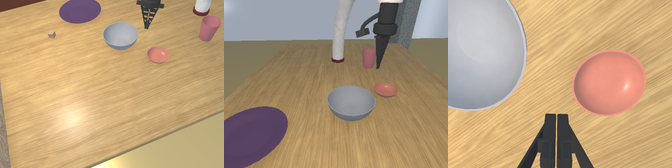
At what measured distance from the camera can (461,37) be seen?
0.829 ft

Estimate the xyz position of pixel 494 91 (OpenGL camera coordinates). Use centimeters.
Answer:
(-9.8, -1.2, -24.7)

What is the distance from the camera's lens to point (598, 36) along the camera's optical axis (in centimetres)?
25.0

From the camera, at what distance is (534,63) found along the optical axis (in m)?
0.27

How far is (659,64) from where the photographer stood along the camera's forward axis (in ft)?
0.87

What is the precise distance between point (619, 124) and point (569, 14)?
210 mm

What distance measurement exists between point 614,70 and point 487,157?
315mm

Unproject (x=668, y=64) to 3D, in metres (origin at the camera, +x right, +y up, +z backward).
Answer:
(0.168, 0.030, -0.264)

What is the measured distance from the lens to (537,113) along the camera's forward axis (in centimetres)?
30.8

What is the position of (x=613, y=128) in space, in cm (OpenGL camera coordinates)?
(9.9, -8.2, -31.4)

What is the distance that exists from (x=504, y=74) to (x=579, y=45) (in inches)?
4.90

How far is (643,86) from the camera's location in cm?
25.0

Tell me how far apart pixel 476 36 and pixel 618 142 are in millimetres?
314

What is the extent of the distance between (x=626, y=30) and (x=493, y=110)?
0.26 m

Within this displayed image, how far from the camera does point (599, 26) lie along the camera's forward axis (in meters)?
0.24

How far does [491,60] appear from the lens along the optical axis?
266 millimetres

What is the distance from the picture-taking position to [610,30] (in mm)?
247
